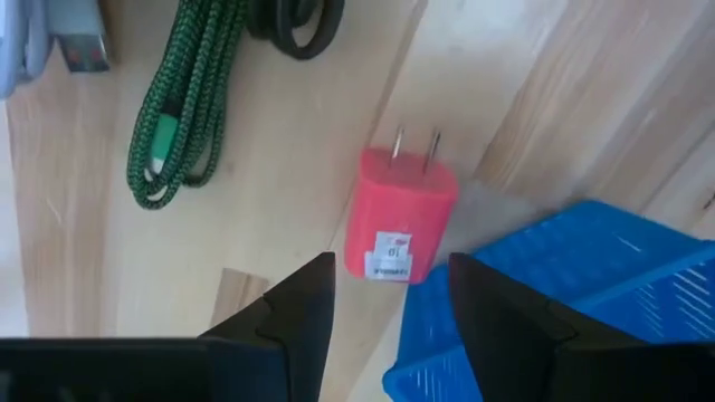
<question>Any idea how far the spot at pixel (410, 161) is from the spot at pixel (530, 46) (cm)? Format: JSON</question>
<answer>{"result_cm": 5.7}</answer>
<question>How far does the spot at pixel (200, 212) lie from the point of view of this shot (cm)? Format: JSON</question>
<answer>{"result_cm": 15.6}</answer>
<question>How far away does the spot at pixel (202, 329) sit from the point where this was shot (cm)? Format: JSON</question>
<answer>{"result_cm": 19.0}</answer>
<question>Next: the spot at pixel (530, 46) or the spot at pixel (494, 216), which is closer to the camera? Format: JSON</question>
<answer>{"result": "spot at pixel (530, 46)"}</answer>
